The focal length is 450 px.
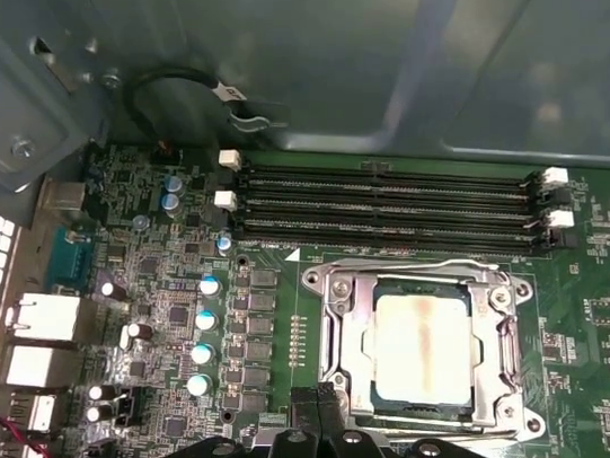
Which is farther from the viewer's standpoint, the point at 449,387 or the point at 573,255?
the point at 573,255

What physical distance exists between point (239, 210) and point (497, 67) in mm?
117

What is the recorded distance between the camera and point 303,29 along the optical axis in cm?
14.8

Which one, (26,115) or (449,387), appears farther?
(449,387)

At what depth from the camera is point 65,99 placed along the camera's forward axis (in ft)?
0.490

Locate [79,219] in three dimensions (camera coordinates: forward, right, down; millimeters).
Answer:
(194, -100, -4)

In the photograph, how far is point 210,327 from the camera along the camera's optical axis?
0.187m

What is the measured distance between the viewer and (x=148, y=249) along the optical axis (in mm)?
204

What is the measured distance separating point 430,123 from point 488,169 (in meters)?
0.044

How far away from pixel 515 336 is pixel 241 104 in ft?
0.501

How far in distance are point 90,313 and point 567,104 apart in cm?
21.0

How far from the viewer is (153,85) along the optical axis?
17.3 centimetres

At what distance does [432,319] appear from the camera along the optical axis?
19.0 cm

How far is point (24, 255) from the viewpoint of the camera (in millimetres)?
171

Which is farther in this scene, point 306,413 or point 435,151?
point 435,151

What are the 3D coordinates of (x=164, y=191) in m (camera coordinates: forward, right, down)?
(0.213, -0.068, -0.018)

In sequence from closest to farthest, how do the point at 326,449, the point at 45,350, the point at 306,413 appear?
1. the point at 326,449
2. the point at 306,413
3. the point at 45,350

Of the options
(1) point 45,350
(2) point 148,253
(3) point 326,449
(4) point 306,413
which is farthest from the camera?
(2) point 148,253

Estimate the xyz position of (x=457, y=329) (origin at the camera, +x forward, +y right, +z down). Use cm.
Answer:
(18.9, 6.4, 4.2)

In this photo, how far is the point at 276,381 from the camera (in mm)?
188

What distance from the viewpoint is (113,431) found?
0.179m

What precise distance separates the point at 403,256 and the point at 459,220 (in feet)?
0.105

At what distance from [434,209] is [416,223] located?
0.45 inches
